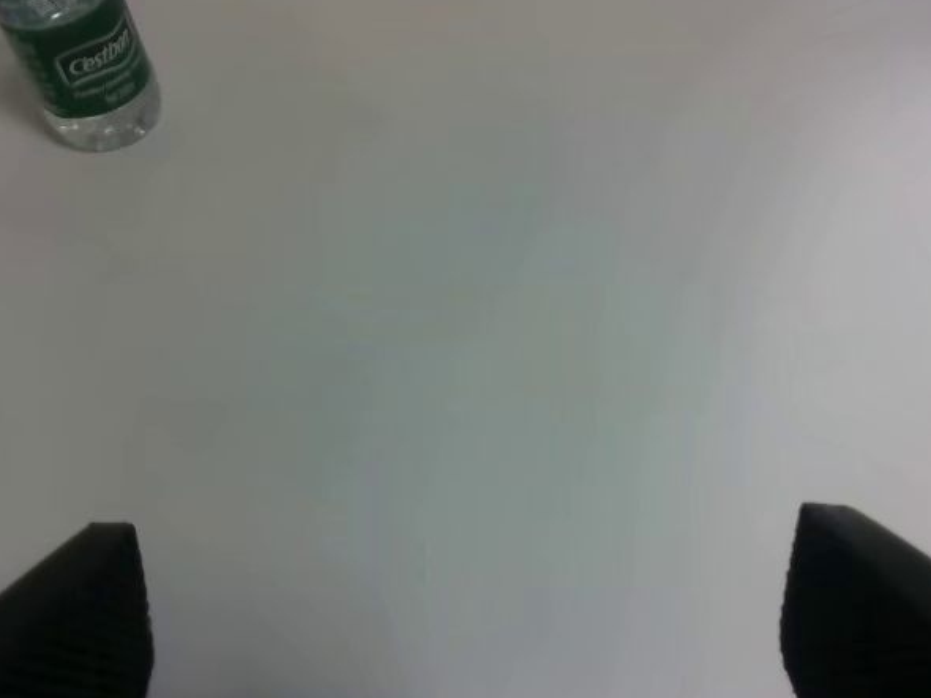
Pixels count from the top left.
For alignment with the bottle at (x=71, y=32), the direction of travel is left.
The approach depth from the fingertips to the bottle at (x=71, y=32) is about 0.363 m.
